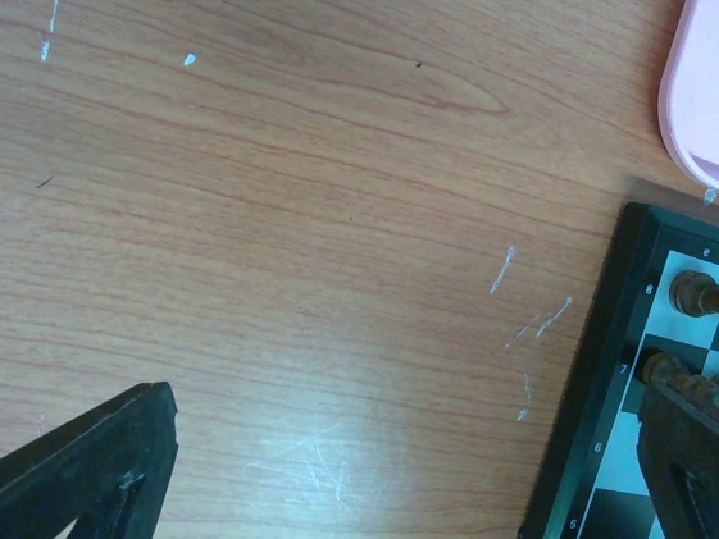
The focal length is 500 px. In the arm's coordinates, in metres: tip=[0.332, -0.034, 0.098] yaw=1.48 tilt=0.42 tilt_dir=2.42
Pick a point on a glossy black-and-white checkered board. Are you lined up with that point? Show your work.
Glossy black-and-white checkered board: pixel (711, 347)
Spot straight below the gripper: (347, 310)
Error right in the picture ≈ 0.141 m
Error up in the picture ≈ -0.020 m
Picture right, in the arm's axes = (cos(yaw), sin(yaw)) = (cos(1.48), sin(1.48)) = (0.091, 0.996)
Picture up, in the arm's axes = (-sin(yaw), cos(yaw)) = (-0.996, 0.091)
Move = error right × picture right + error up × picture up = 0.141 × (0.091, 0.996) + (-0.020) × (-0.996, 0.091) = (0.033, 0.139) m
New position = tip + move = (0.332, -0.034) + (0.033, 0.139) = (0.365, 0.105) m
Distance to move = √(0.033² + 0.139²) = 0.143 m
Lined up (within 0.02 m)? 0.143 ≥ 0.02, so no
